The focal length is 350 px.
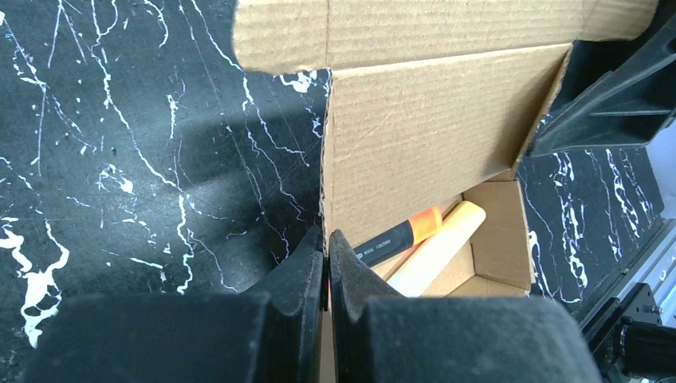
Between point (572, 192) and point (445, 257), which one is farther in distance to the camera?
point (572, 192)

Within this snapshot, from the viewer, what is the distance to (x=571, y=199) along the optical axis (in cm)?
40.7

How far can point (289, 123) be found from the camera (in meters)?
0.24

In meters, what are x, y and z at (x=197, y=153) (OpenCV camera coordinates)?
(-0.083, -0.025, 0.213)

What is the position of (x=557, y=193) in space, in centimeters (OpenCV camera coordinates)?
(26.2, -0.2, 39.5)

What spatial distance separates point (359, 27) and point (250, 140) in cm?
12.9

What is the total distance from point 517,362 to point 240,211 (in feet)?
0.67

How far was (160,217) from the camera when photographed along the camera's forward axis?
0.652ft

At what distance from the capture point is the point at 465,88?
166mm

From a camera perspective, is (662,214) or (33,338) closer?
(33,338)

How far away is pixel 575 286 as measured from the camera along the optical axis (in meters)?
0.39

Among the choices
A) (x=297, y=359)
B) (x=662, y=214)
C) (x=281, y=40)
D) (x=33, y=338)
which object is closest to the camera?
(x=297, y=359)

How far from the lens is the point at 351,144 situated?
143mm

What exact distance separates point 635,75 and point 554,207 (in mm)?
242

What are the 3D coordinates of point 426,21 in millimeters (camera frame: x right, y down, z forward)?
(37, -68, 134)

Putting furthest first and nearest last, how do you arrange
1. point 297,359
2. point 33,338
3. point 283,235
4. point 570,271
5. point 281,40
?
point 570,271
point 283,235
point 33,338
point 281,40
point 297,359

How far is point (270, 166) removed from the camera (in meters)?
0.23

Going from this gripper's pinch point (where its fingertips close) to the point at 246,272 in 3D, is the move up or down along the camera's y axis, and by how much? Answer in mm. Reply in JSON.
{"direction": "down", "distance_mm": 31}

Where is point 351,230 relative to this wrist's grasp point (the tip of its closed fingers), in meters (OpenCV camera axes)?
(0.012, 0.000, 0.020)

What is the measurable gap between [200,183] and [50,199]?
74mm

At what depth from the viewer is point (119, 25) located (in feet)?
0.66

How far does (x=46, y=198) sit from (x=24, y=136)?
0.03 m

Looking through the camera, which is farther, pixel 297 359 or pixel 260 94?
pixel 260 94

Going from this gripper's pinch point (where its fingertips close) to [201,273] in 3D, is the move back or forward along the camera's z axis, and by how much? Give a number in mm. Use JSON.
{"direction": "forward", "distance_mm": 56}

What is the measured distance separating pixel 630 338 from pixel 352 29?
0.49 m

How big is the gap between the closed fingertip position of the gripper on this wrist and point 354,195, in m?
0.02

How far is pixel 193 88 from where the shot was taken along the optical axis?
21.6 centimetres
